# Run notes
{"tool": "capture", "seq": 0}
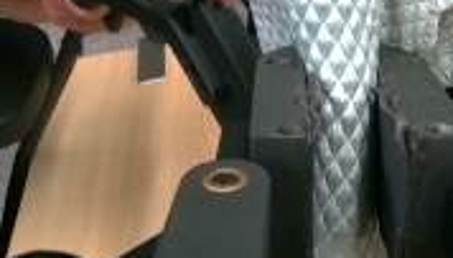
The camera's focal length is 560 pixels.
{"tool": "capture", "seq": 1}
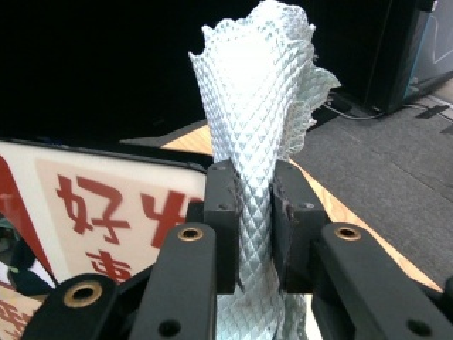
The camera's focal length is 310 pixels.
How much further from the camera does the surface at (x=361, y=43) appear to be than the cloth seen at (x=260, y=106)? Compared with the cloth seen at (x=260, y=106), the surface at (x=361, y=43) is farther from the lens by 116.1 cm.
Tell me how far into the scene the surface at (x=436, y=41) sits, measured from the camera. The distance from the camera to the surface at (x=436, y=41) is 133.4 cm.
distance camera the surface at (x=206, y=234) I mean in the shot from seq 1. In camera coordinates, the surface at (x=206, y=234) has a depth of 7.0 cm.
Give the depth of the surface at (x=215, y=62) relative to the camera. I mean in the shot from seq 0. Along the camera's viewing axis, the surface at (x=215, y=62) is 14.5 cm out.
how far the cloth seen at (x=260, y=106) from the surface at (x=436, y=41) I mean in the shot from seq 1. The cloth seen at (x=260, y=106) and the surface at (x=436, y=41) are 162.9 cm apart.
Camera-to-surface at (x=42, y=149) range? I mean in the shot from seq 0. The range from the camera to the surface at (x=42, y=149) is 38.9 cm.
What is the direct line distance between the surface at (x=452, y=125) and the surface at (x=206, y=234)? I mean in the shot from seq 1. The distance of the surface at (x=452, y=125) from the surface at (x=206, y=234) is about 167.3 cm.
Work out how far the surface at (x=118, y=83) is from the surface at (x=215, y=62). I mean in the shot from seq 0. The distance separating the surface at (x=118, y=83) and the surface at (x=215, y=62) is roughly 27.6 cm.
